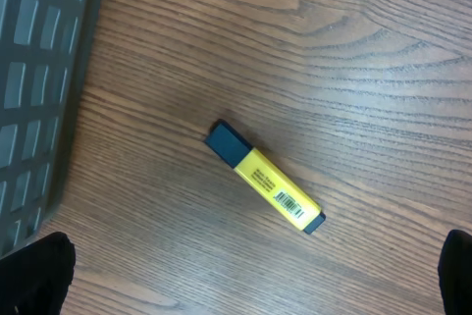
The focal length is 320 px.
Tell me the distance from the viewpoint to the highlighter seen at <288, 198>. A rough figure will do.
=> approx. 25 cm
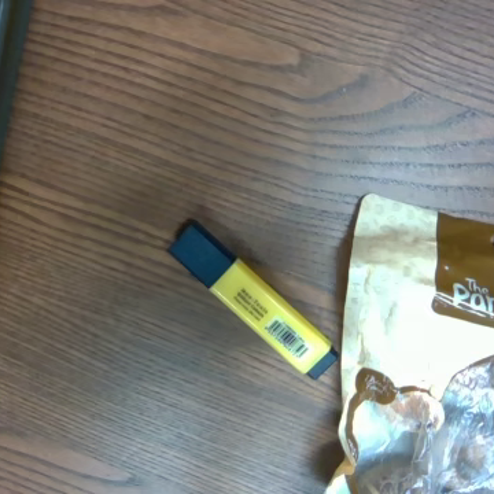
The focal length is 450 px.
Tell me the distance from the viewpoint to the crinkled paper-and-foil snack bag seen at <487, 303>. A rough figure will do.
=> approx. 22 cm
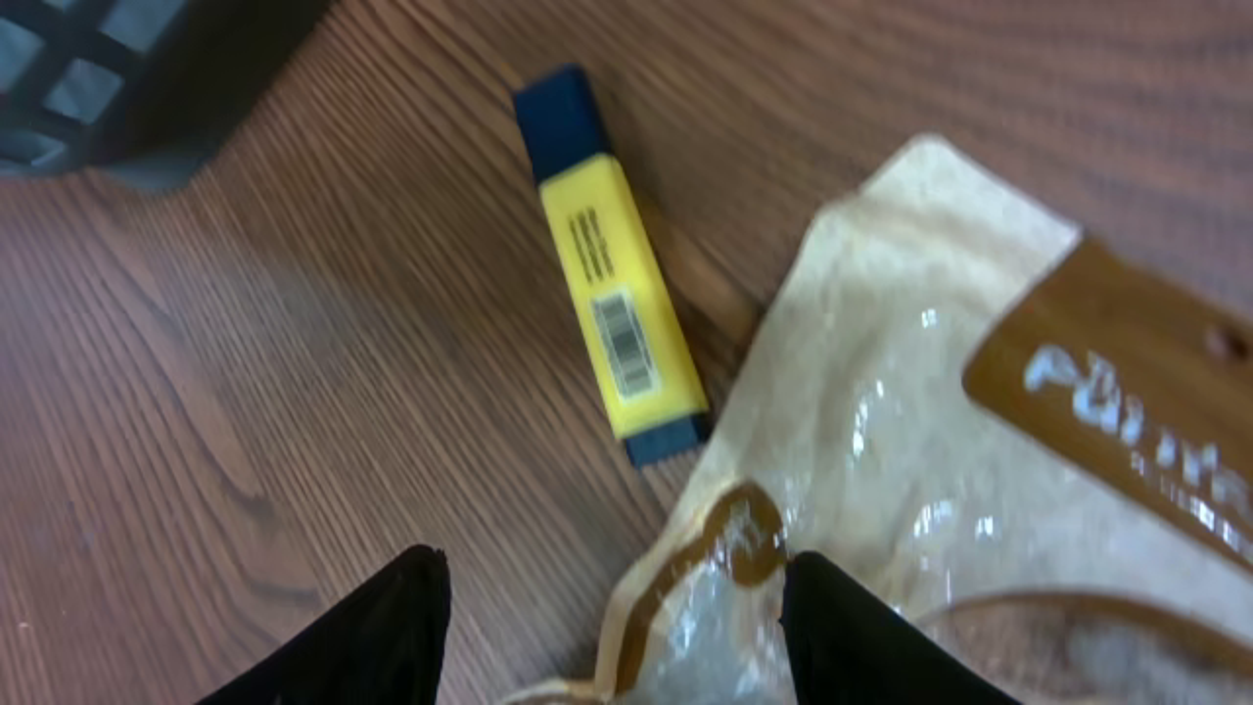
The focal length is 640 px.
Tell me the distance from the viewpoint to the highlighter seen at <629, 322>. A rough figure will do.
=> approx. 17 cm
